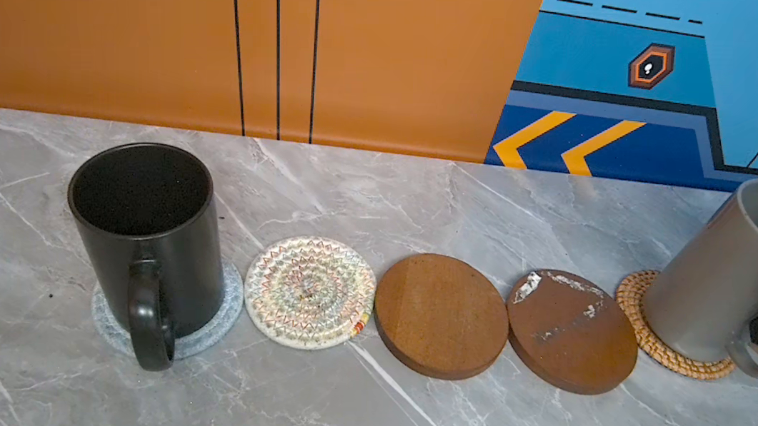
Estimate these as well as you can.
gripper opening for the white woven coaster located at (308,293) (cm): 10.2
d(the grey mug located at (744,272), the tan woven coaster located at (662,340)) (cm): 8.8
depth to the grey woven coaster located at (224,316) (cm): 35.6
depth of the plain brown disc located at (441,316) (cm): 37.9
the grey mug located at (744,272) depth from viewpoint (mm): 325
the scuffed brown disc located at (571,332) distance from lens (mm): 388
